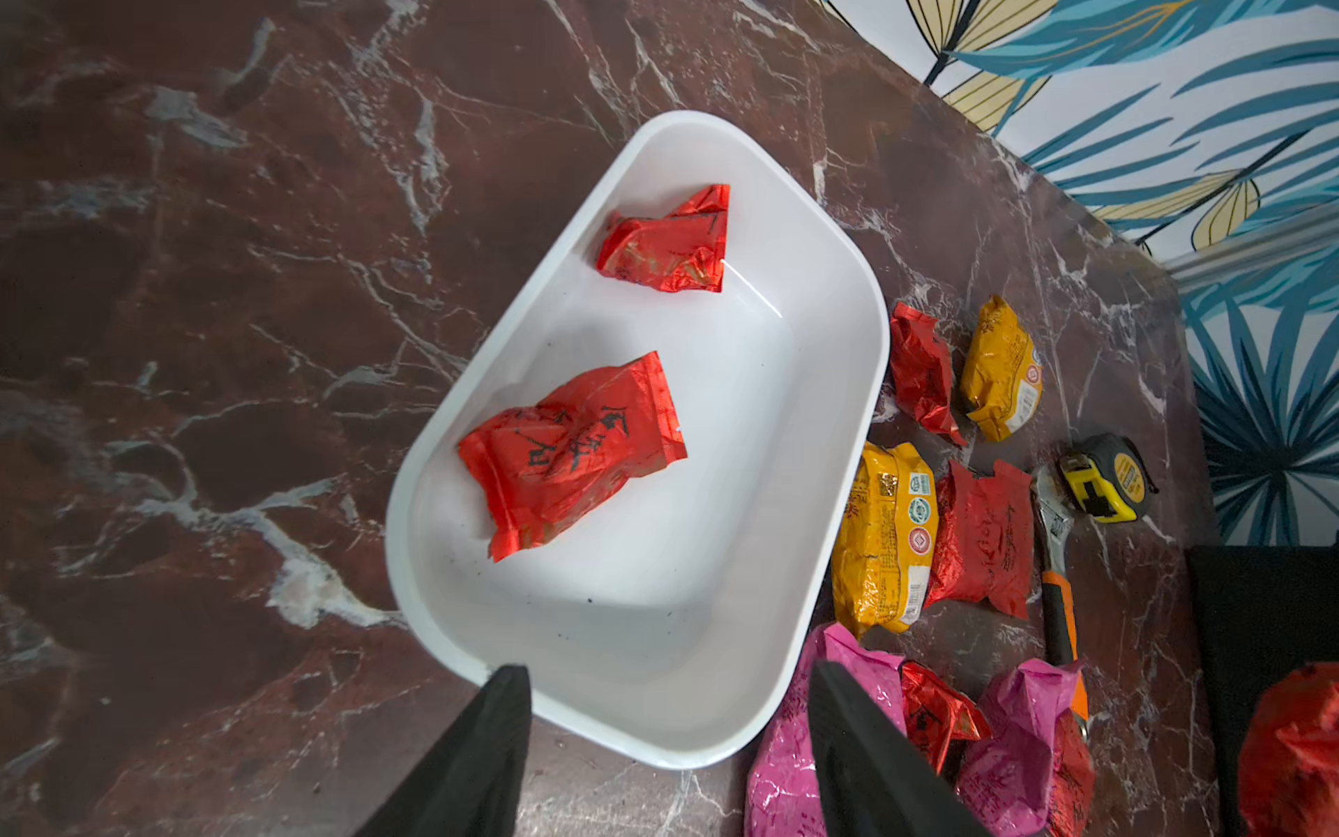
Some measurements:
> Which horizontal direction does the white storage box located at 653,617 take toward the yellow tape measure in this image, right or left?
Right.
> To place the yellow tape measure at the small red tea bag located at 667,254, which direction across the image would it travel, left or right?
Left.
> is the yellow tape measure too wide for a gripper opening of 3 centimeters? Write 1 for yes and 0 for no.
1
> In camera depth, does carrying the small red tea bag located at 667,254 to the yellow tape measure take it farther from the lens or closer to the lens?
Farther.
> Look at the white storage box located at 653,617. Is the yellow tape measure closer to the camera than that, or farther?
Farther.
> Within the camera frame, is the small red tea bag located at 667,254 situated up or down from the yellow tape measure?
Up.
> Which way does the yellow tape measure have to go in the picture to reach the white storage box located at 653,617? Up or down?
Down.
